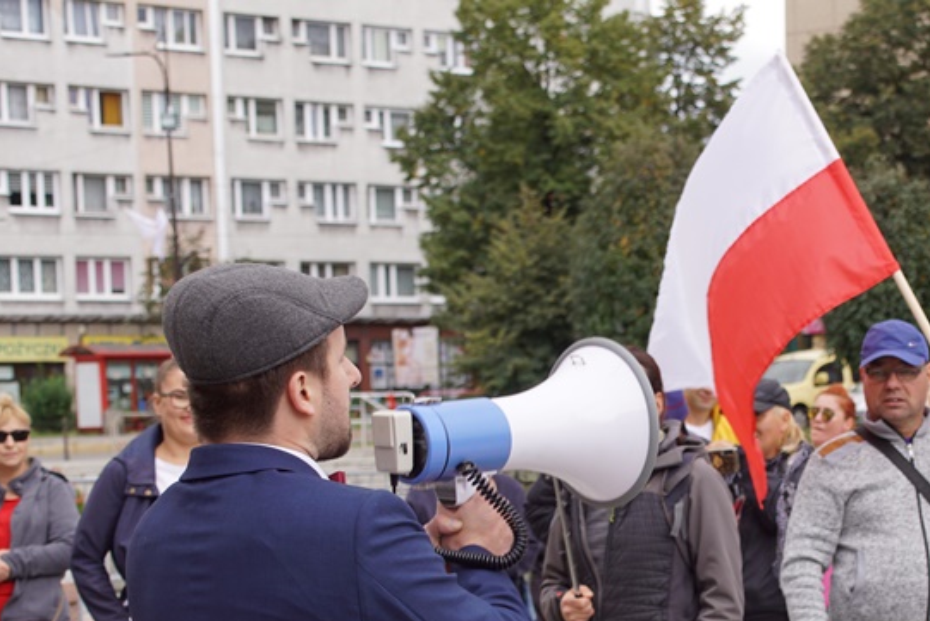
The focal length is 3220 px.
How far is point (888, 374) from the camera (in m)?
8.277
